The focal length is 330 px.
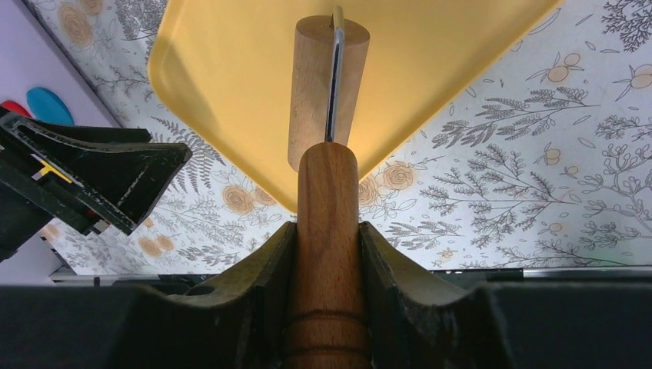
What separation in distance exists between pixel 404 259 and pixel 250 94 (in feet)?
0.826

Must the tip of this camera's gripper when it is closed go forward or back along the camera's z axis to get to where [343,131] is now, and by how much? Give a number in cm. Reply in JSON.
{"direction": "forward", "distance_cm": 4.9}

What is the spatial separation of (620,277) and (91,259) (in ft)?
2.415

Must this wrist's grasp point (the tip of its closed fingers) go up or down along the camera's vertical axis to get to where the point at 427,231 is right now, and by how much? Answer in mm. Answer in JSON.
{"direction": "down", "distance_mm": 24}

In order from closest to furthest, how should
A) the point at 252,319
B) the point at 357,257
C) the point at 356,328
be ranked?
the point at 252,319 < the point at 356,328 < the point at 357,257

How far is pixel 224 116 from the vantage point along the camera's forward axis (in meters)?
0.328

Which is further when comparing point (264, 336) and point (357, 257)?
point (357, 257)

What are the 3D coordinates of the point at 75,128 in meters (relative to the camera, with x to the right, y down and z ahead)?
(-0.216, -0.051, 0.280)

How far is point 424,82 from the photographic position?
25.2 cm

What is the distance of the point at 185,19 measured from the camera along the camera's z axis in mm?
287

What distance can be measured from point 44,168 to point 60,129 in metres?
0.065

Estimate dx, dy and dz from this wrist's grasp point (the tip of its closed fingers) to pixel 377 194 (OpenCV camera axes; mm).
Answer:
(47, -13, 170)

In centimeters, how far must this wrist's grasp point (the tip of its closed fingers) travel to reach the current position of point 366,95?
15.7

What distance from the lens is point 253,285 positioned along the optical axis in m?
0.078

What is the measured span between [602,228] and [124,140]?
423 millimetres

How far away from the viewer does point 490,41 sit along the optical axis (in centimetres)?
22.4

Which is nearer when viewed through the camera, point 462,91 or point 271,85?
point 462,91

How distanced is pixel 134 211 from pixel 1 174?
3.04 inches

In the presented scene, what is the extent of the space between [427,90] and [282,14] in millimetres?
127

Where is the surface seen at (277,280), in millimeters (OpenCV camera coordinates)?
(-16, 28, 101)

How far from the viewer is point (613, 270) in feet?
0.929

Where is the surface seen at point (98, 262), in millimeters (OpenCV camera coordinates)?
(-408, 131, 581)

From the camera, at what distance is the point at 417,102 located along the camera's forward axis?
0.858 feet

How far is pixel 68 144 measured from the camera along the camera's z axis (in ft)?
0.678

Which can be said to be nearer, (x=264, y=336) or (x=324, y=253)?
(x=264, y=336)

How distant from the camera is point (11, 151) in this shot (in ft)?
0.690

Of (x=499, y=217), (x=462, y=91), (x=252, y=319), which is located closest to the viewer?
(x=252, y=319)
